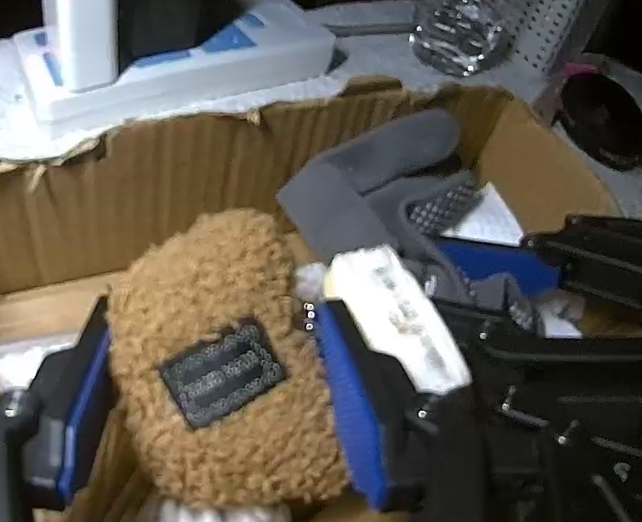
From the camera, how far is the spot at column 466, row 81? The spot at column 466, row 81 sits about 36.1 cm away.
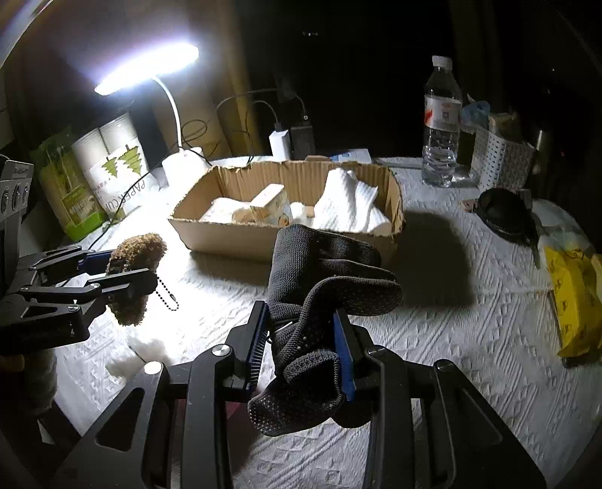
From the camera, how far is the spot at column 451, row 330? The spot at column 451, row 330 sits about 17.3 cm away.
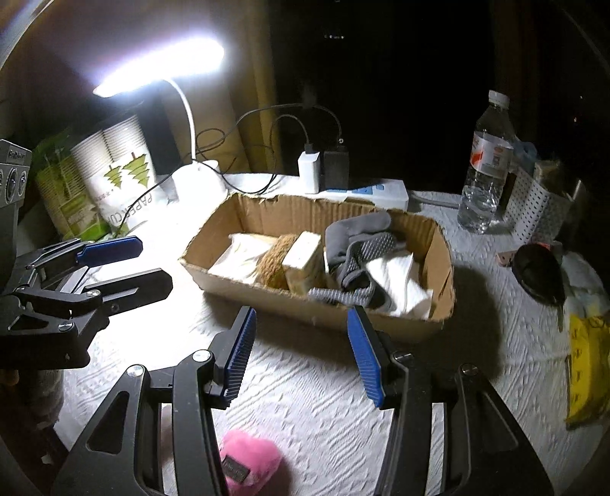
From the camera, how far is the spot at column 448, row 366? The spot at column 448, row 366 sits about 17.7 cm away.
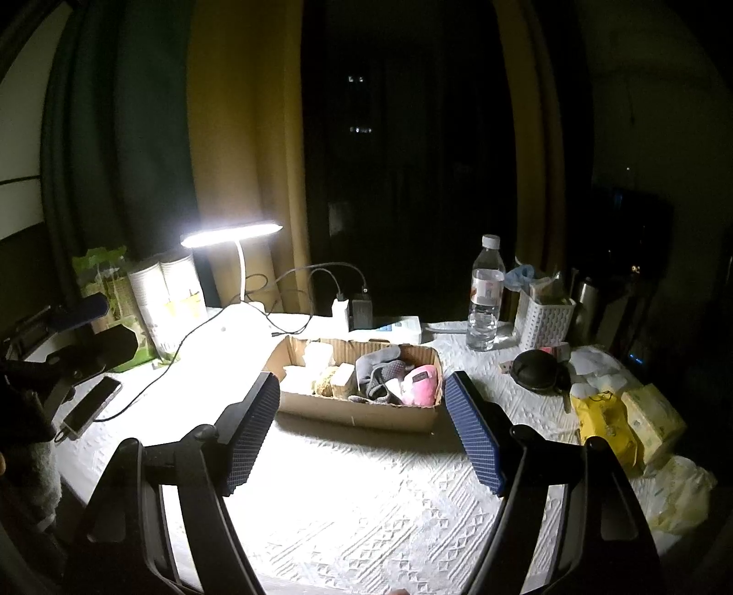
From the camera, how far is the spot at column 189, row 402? The spot at column 189, row 402 sits about 40.0 cm away.
